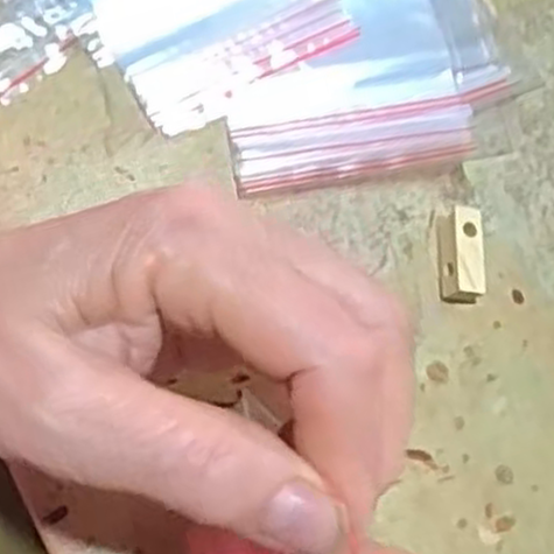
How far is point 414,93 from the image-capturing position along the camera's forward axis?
0.319 meters

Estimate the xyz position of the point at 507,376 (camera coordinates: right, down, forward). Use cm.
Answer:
(7.5, 3.3, 30.8)

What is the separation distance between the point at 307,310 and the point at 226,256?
20 millimetres

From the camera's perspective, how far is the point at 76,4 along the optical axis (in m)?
0.316

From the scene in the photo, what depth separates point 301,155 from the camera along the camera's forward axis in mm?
309

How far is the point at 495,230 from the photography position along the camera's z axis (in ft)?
1.052

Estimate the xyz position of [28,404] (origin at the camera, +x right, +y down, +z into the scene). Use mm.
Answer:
(-49, 25, 169)

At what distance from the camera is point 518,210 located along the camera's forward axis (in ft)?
1.064

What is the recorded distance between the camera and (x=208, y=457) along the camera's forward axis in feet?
0.543

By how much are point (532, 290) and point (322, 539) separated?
0.172 meters

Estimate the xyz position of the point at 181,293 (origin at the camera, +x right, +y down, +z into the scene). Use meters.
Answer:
(-0.020, 0.003, 0.178)

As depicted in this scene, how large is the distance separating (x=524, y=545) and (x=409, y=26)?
0.182m

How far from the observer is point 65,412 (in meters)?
0.168

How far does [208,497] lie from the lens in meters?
0.166

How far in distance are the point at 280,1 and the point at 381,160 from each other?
71 mm

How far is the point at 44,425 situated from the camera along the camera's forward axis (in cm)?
16.9

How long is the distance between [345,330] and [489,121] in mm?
181

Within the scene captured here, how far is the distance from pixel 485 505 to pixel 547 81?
0.511 feet
